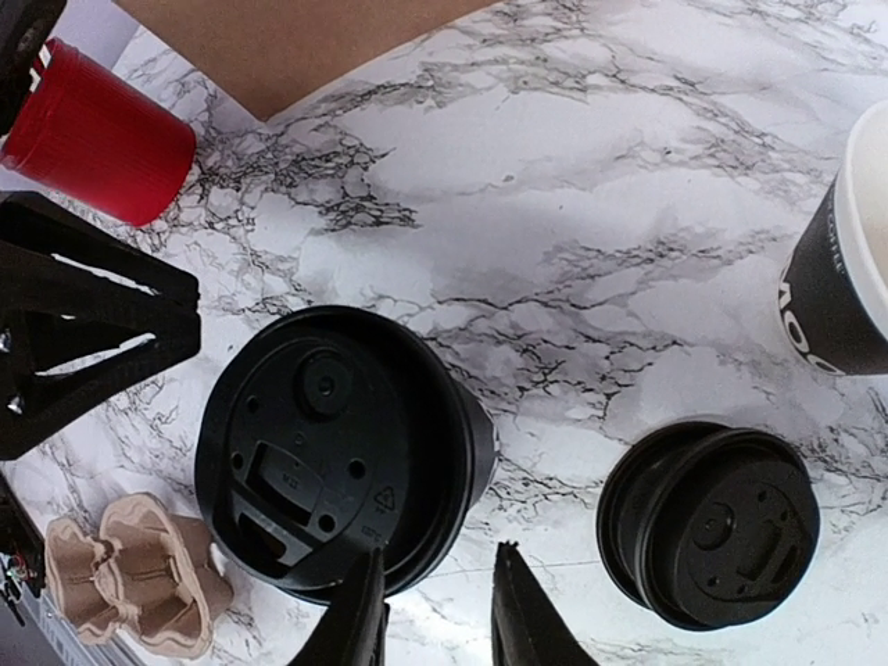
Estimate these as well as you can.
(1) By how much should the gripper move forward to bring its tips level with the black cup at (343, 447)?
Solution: 1.2 in
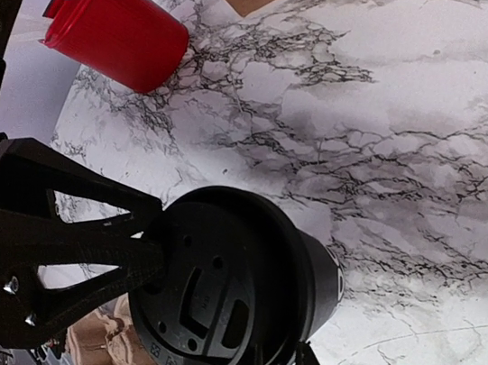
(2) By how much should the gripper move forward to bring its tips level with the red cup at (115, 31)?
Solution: 9.4 in
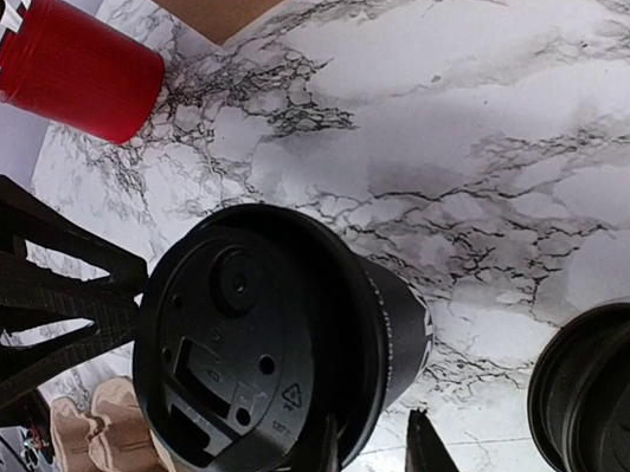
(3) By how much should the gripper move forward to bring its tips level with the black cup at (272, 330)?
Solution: 0.5 in
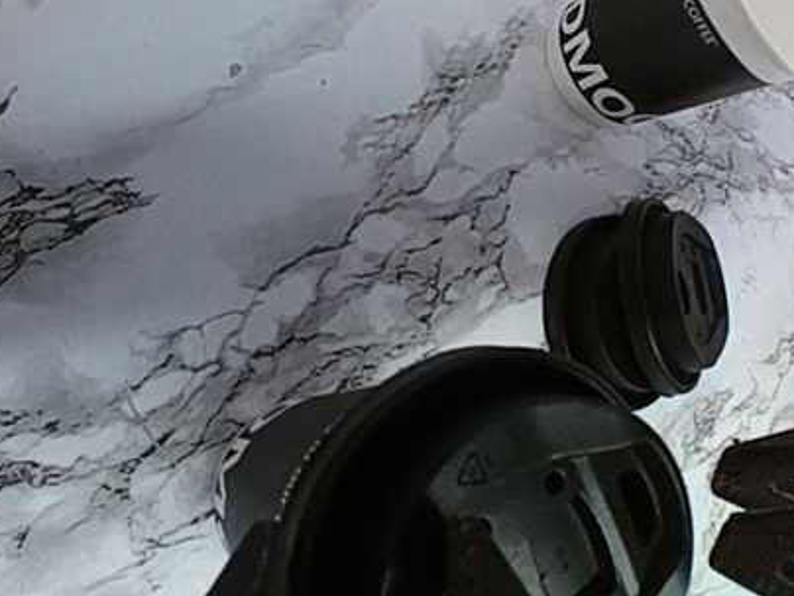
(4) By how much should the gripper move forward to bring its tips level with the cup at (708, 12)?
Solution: 6.2 in
